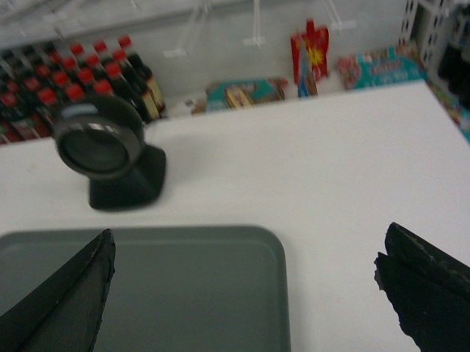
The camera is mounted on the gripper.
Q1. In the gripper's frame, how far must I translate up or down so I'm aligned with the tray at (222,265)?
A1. Down: 17.2 centimetres.

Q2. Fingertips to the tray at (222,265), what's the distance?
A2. About 22.6 centimetres.

